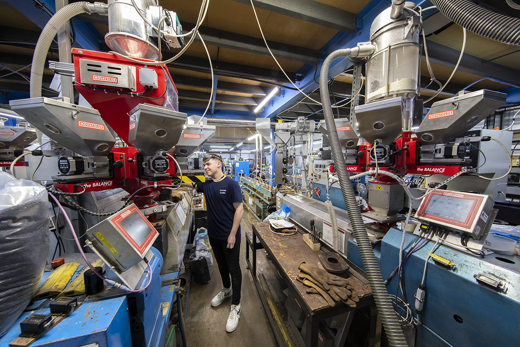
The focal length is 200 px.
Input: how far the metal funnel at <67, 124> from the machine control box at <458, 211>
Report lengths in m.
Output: Approximately 1.774 m
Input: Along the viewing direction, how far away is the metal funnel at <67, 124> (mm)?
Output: Approximately 882 mm
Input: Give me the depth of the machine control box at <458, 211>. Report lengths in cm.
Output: Approximately 92.0 cm
